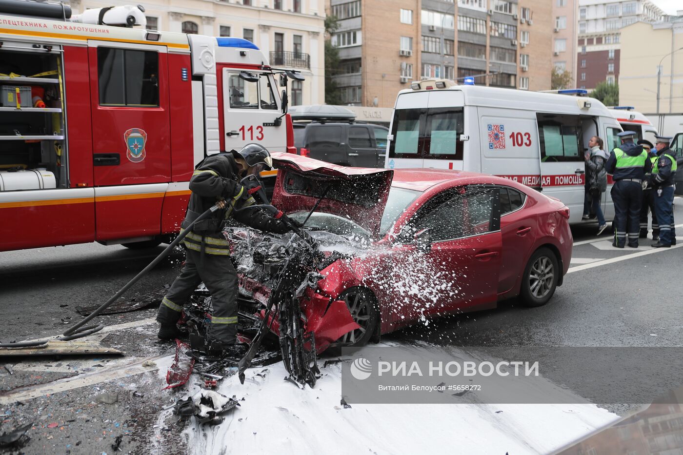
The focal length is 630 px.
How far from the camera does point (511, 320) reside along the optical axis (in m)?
6.33

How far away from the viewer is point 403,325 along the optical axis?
5.41 meters

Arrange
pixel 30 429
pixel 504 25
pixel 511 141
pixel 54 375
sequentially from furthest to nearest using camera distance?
pixel 504 25, pixel 511 141, pixel 54 375, pixel 30 429

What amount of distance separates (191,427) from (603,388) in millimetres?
3040

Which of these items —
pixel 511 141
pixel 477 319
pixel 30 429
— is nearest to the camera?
pixel 30 429

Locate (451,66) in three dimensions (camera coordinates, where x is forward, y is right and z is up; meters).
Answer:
(62.34, 10.96, 16.04)

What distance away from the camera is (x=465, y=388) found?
15.2 ft

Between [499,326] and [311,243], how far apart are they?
88.7 inches

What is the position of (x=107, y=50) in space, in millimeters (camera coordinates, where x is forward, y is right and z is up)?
(7414, -2777, 2098)

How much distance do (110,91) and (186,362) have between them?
13.4 ft

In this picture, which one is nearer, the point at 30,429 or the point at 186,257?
the point at 30,429

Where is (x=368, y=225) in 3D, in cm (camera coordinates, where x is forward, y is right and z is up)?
(552, 24, 2)

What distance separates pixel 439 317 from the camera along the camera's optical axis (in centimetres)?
597

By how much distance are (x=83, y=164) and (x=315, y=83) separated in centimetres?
4112

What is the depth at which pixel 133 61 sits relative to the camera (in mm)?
7598

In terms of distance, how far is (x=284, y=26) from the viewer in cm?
4544

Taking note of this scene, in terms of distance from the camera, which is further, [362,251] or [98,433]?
[362,251]

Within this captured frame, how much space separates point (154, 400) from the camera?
4219mm

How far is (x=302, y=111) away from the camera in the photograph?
20.5 m

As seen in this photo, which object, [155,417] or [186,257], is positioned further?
[186,257]

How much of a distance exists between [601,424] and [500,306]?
2.75 metres

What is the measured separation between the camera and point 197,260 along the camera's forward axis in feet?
16.4

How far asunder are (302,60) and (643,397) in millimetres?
44449
